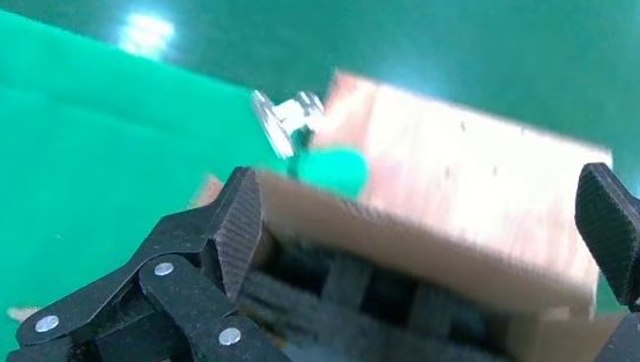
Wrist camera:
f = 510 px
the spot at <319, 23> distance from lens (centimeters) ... 53.5
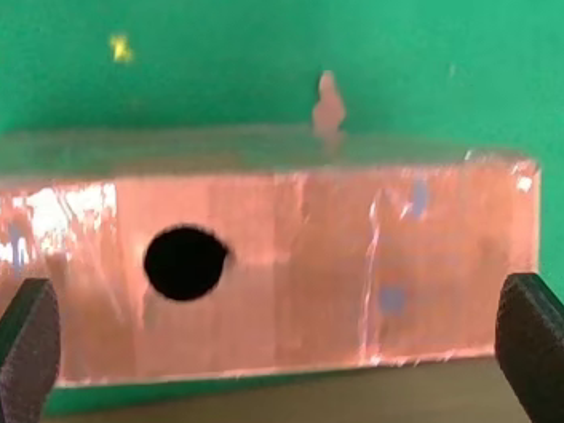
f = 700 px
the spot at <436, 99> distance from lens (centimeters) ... 40.7
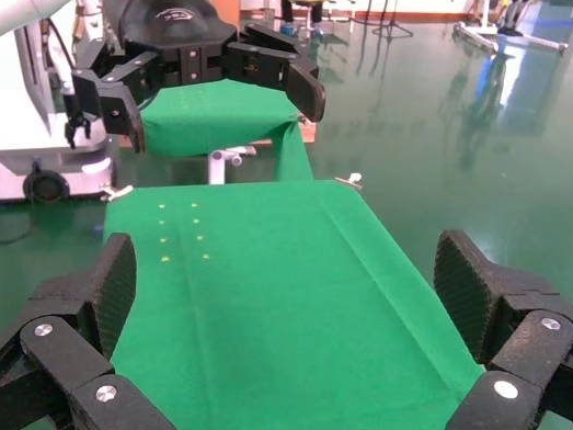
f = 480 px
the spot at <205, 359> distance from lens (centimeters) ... 68.5
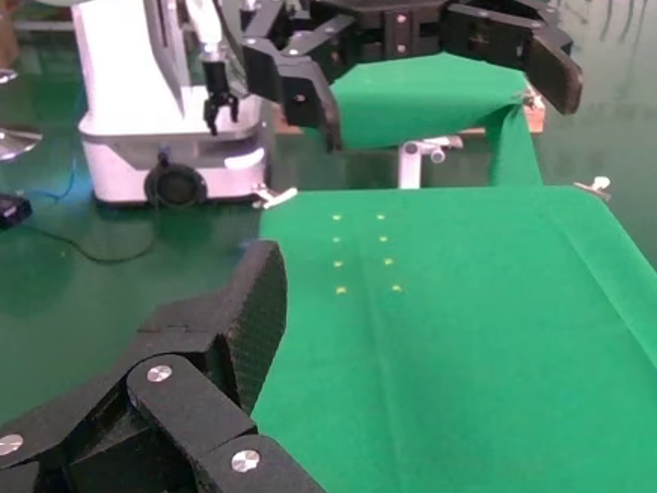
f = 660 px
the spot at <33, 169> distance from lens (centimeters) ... 257.4
